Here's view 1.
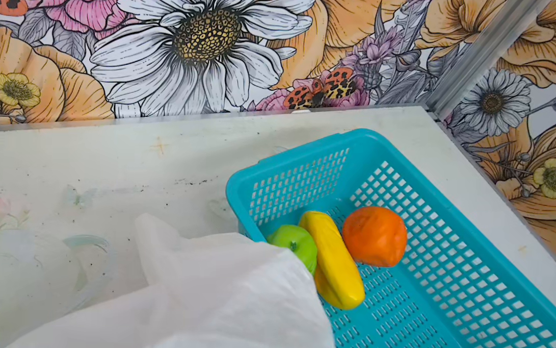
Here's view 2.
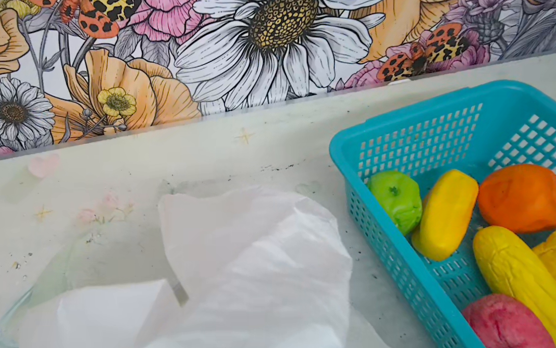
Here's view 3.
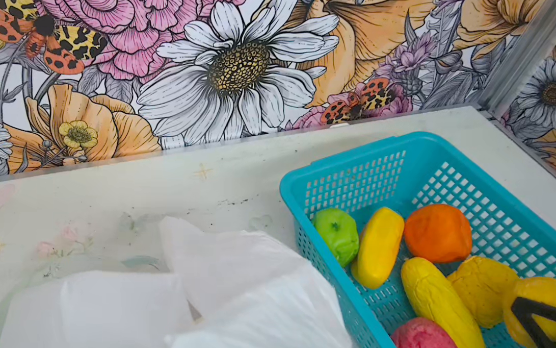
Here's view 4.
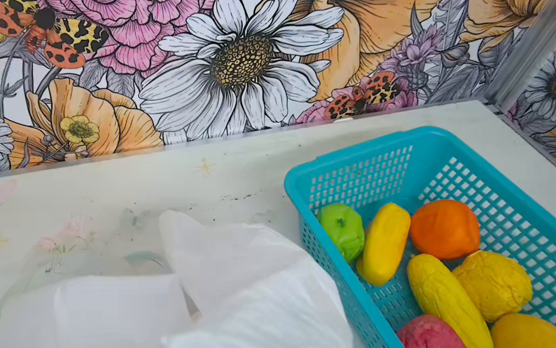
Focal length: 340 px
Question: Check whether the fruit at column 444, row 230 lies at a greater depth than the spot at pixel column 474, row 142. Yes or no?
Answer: no

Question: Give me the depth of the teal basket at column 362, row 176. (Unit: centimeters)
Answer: From the lens, the teal basket at column 362, row 176 is about 52 cm away.

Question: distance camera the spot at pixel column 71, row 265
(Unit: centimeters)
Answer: Seen from the camera, the spot at pixel column 71, row 265 lies at a depth of 42 cm.

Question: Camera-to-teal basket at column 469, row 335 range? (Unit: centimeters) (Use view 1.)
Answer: The distance between the camera and the teal basket at column 469, row 335 comes out to 48 cm.

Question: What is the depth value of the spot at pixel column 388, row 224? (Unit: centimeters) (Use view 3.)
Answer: The spot at pixel column 388, row 224 appears at a camera distance of 50 cm.

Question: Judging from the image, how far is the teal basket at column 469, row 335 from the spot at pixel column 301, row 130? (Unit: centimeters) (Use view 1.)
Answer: The Euclidean distance from the teal basket at column 469, row 335 to the spot at pixel column 301, row 130 measures 37 cm.

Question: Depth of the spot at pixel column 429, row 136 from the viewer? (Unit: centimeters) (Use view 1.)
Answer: The distance from the camera to the spot at pixel column 429, row 136 is 77 cm.

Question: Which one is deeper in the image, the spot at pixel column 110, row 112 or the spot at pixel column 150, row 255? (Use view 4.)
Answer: Between the spot at pixel column 150, row 255 and the spot at pixel column 110, row 112, the object deeper in the scene is the spot at pixel column 110, row 112.

